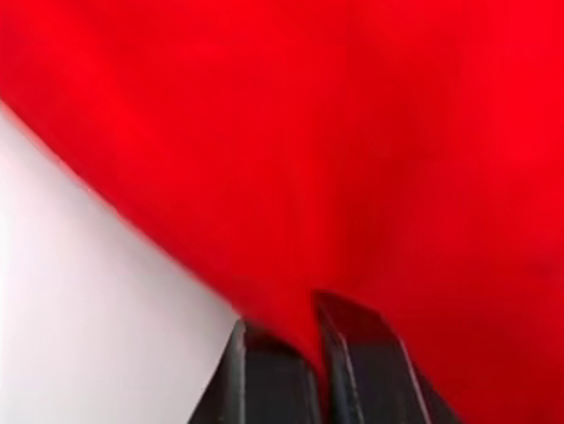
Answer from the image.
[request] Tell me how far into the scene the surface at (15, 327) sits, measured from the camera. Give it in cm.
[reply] Somewhere near 12.9 cm.
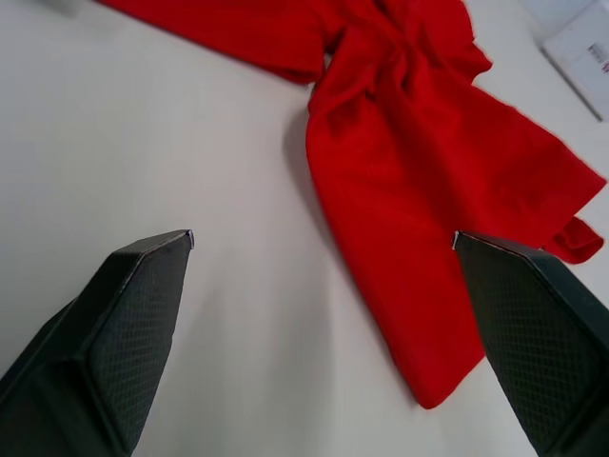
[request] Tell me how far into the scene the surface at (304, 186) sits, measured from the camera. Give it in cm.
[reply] Somewhere near 15.9 cm.
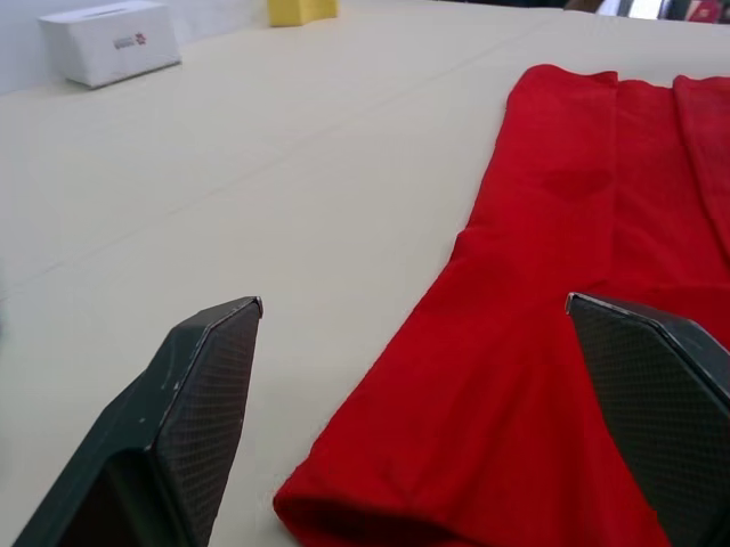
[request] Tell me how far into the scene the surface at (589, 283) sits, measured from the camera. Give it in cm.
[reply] Somewhere near 20.8 cm.
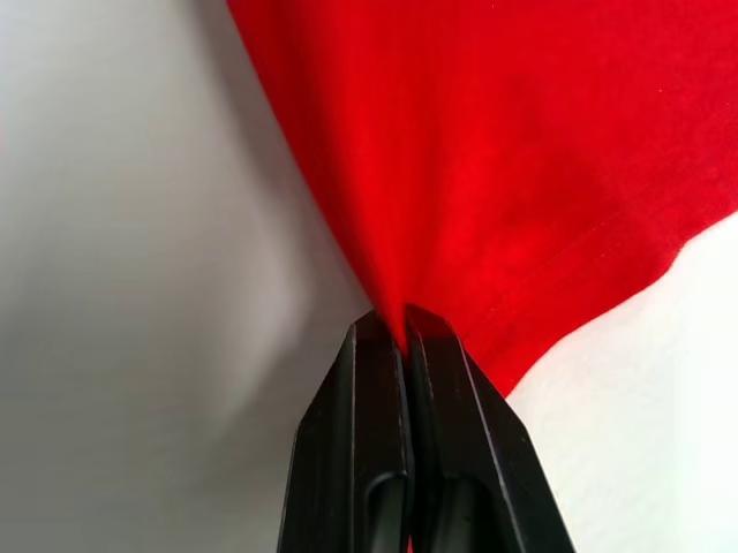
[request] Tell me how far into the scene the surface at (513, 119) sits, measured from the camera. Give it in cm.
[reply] Somewhere near 10.8 cm.
